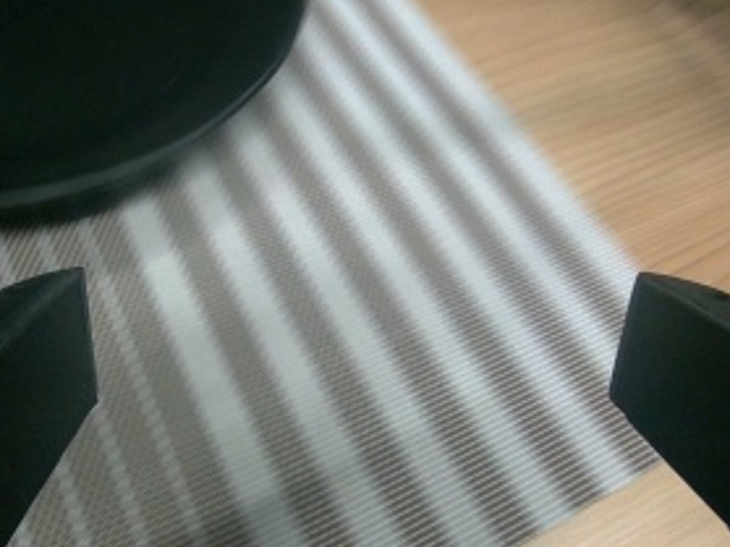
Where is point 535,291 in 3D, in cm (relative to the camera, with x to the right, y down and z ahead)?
(5.5, 0.6, 19.2)

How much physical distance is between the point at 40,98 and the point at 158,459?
12.9 centimetres

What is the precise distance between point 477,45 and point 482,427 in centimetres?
16.5

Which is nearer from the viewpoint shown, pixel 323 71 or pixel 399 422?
pixel 399 422

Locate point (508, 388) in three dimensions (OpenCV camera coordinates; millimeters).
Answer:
(42, 34, 173)

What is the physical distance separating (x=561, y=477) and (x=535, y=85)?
6.21 inches

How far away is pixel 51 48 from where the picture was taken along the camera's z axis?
19.4 cm

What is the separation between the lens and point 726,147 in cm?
24.4

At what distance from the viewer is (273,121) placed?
20.8 cm

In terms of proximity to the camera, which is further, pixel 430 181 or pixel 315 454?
pixel 430 181

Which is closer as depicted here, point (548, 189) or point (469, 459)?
point (469, 459)

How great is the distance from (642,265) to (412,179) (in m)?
0.084

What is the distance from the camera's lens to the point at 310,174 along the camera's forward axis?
0.653 ft

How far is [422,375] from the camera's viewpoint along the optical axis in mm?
170

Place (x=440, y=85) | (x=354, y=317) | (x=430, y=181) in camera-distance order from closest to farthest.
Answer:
(x=354, y=317) → (x=430, y=181) → (x=440, y=85)

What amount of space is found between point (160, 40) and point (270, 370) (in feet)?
0.433

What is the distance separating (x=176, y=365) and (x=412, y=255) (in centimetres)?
8.3

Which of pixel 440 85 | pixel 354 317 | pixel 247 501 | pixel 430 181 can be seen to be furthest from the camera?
pixel 440 85

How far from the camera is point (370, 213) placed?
0.196m

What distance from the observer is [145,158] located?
15.6cm

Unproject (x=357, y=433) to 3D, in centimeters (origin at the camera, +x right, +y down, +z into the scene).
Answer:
(-0.3, 4.4, 15.8)

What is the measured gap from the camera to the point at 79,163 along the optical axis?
0.154 m

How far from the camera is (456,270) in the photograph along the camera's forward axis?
0.190 meters
